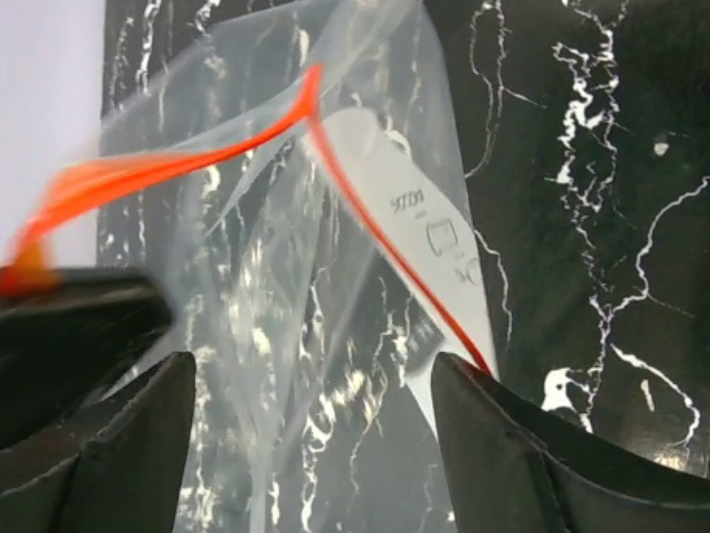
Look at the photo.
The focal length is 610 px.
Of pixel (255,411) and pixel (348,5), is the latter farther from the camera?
nope

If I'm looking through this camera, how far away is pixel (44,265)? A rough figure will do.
13 centimetres

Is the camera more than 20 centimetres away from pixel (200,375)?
yep

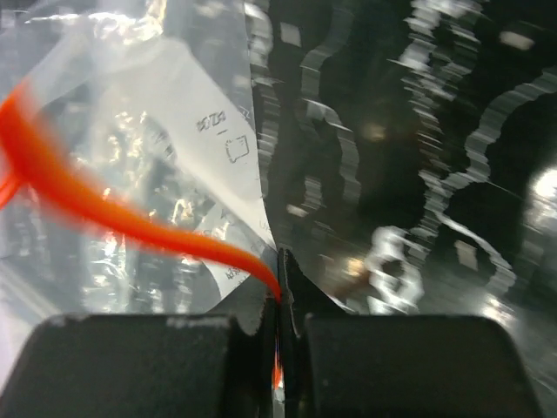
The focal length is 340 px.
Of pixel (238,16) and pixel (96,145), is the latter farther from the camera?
yep

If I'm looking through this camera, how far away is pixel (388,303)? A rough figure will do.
18 centimetres

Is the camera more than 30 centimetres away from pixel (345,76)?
nope

